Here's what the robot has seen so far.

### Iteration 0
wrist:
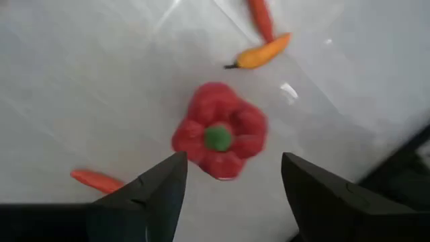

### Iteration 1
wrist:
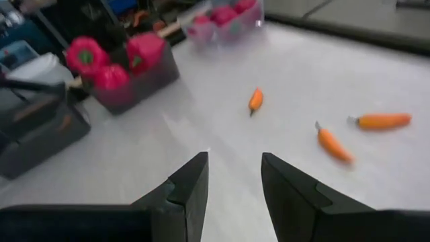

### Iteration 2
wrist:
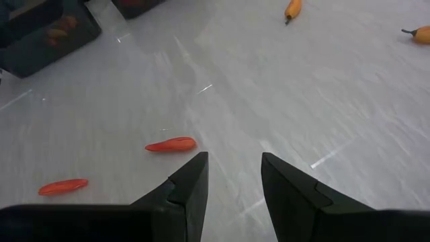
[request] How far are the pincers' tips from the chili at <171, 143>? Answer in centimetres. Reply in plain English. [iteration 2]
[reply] 15.0 centimetres in a straight line.
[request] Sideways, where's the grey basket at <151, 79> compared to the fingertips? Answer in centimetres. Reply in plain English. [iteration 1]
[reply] Best guess: 14.9 centimetres to the left.
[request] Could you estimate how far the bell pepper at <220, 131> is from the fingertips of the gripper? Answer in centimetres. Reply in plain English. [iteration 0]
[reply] The gap is 4.5 centimetres.
